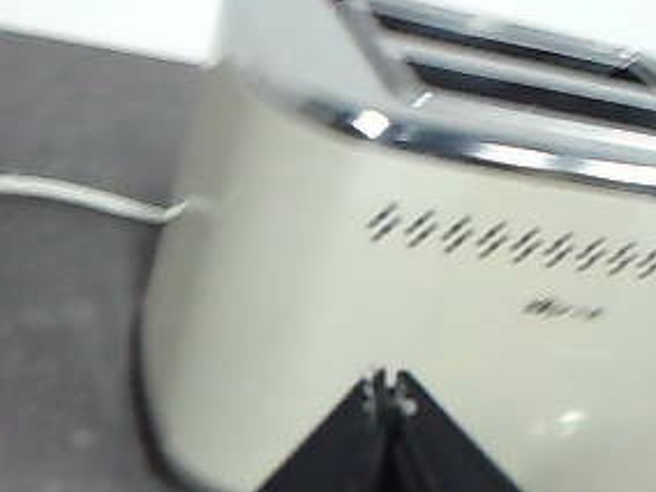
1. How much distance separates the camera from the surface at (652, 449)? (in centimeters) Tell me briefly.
Close to 44.0 cm.
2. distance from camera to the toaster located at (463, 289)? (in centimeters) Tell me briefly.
I'd estimate 36.4 cm.
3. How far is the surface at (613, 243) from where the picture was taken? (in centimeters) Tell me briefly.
36.7 cm, roughly.
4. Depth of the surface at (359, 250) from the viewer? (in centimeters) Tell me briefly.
Estimated at 34.8 cm.
